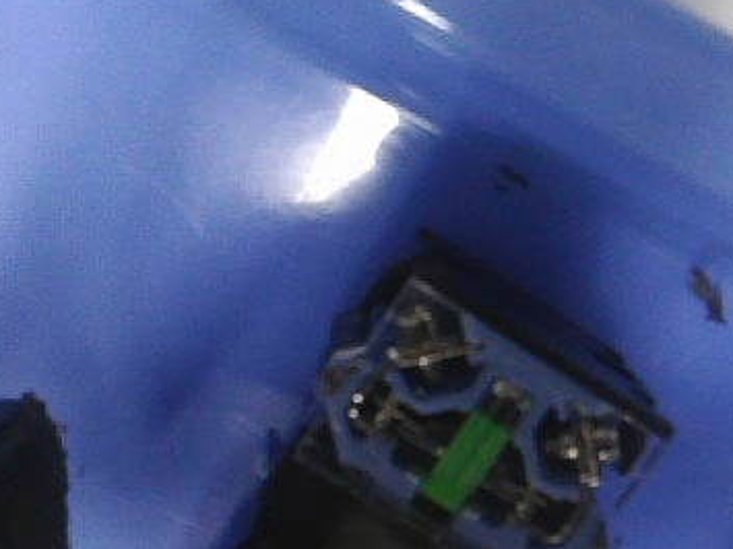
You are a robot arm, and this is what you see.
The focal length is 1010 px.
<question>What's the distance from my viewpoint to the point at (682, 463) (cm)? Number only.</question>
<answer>14.1</answer>
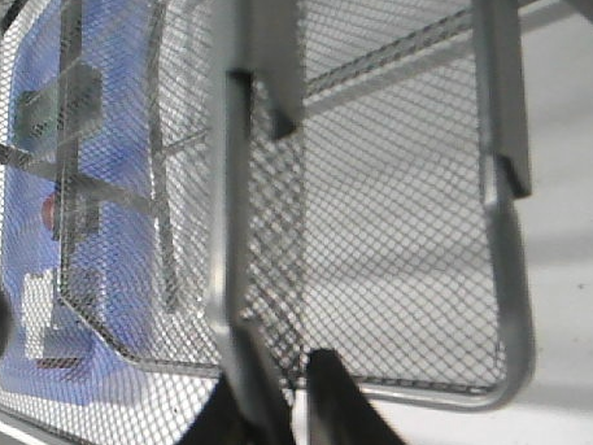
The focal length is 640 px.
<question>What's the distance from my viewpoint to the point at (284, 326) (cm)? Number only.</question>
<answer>9.6</answer>
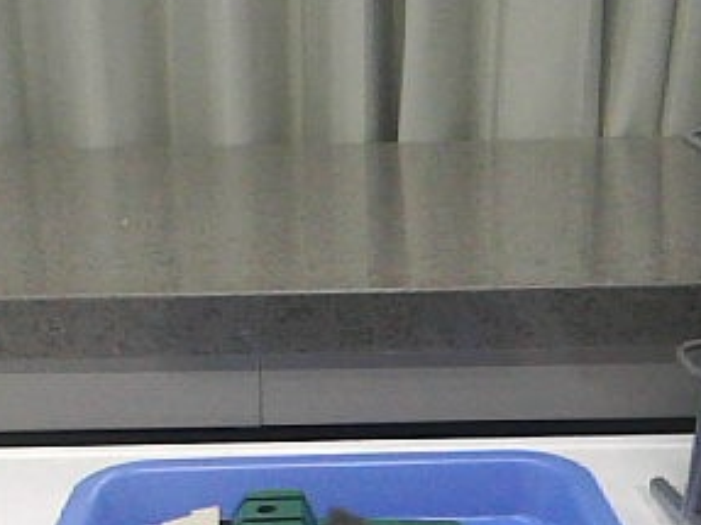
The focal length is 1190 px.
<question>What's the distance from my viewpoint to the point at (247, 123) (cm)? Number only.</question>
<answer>122.8</answer>
